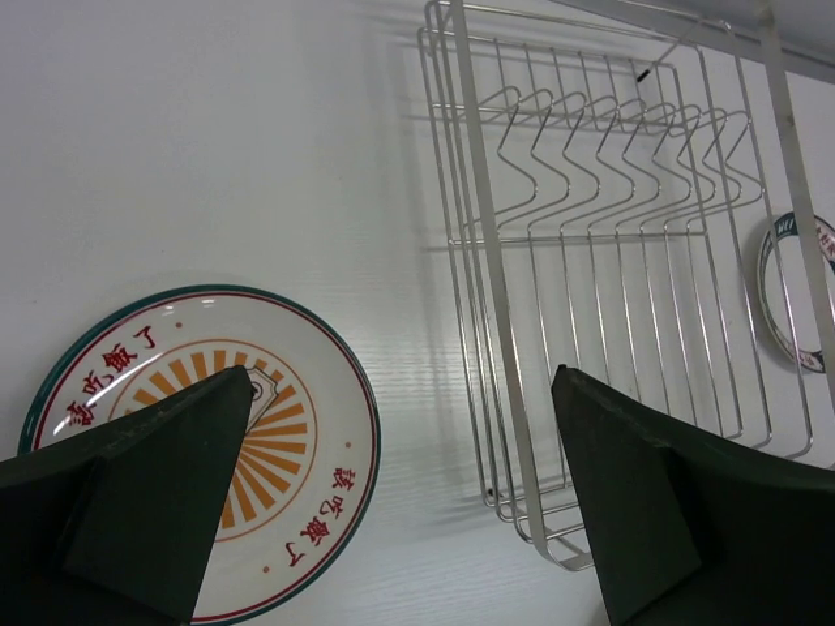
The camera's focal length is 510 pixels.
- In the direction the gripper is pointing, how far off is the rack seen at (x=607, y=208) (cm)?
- That'd be 29.9 centimeters.
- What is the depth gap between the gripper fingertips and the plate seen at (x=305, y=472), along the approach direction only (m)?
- Approx. 0.054 meters.
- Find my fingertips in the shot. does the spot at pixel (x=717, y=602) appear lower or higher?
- The spot at pixel (x=717, y=602) is lower in the shot.
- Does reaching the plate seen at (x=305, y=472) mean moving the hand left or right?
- Left.
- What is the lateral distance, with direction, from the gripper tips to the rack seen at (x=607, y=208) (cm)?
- 18.2 centimeters to the right.
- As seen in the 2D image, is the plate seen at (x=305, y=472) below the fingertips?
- Yes.
